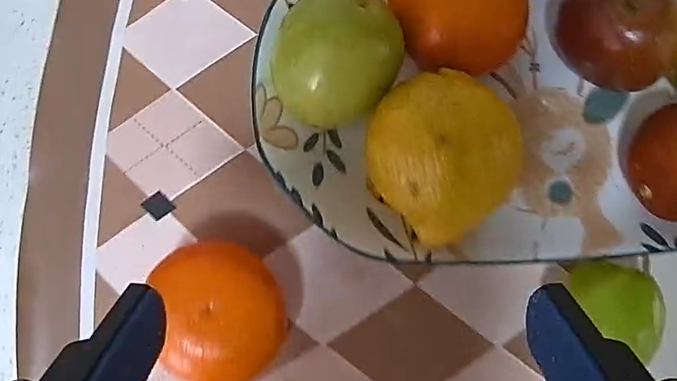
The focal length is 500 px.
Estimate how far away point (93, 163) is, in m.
0.241
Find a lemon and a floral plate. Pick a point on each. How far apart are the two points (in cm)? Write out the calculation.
Lemon: at (441, 153), depth ≈ 16.9 cm
Floral plate: at (572, 165), depth ≈ 22.8 cm
Gap across the image ≈ 7.9 cm
Depth gap = 22.8 − 16.9 = 5.9 cm
Straight-line distance = √(gap across the image² + depth gap²) = √(7.9² + 5.9²) = 9.9 cm
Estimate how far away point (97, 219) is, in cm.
23.5
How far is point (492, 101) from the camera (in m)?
0.179
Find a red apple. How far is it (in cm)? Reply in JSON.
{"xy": [614, 22], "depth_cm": 18.9}
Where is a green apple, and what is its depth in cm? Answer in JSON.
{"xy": [335, 53], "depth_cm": 18.5}
